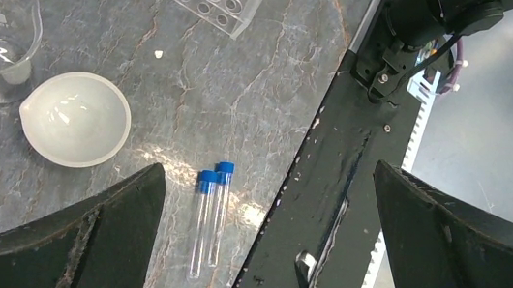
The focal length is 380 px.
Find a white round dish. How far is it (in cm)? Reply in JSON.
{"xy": [75, 118], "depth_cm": 25.9}
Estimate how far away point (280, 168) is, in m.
0.34
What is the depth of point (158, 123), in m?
0.30
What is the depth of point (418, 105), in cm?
43.8
